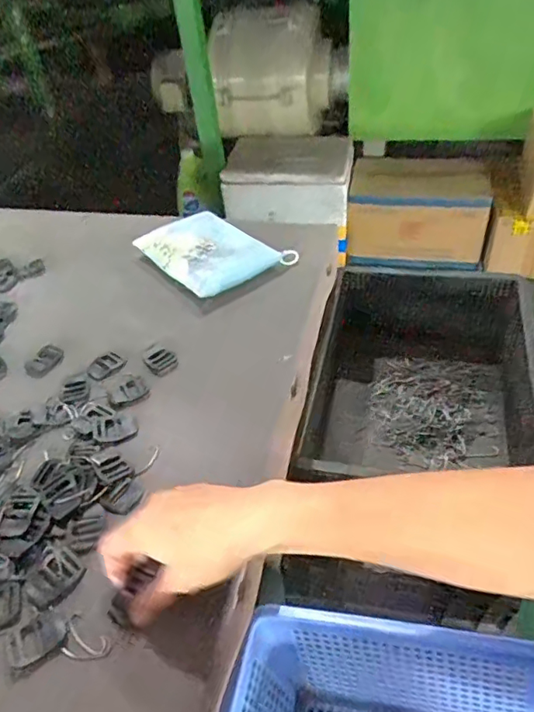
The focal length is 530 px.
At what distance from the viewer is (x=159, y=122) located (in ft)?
6.431

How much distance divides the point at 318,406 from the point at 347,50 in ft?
4.181

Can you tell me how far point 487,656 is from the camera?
368 mm

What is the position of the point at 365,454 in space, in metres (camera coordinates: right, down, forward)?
(0.120, 0.119, 0.647)

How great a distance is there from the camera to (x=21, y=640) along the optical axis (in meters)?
0.360

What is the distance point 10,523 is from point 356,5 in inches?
52.70

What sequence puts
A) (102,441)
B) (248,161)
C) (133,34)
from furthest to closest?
(133,34) → (248,161) → (102,441)

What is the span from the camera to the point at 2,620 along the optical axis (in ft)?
1.211

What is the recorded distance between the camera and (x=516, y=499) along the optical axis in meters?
0.314

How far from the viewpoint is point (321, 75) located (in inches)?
66.07

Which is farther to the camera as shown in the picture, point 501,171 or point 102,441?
point 501,171

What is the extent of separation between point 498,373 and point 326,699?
0.471 metres

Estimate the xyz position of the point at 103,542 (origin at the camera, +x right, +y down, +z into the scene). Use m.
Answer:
(-0.112, 0.128, 0.366)

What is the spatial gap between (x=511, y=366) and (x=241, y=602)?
20.33 inches

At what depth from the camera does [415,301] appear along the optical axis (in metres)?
0.759

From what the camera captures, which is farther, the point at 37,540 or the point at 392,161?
the point at 392,161

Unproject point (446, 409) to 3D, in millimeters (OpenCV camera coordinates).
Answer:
(234, 70, 693)

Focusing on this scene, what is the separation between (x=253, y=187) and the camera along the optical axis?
1605 millimetres

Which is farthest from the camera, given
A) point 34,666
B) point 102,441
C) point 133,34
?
point 133,34

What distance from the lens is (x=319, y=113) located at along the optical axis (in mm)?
1828

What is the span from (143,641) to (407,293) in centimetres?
56.8

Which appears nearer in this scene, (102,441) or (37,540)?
(37,540)

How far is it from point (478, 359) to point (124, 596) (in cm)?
58.6
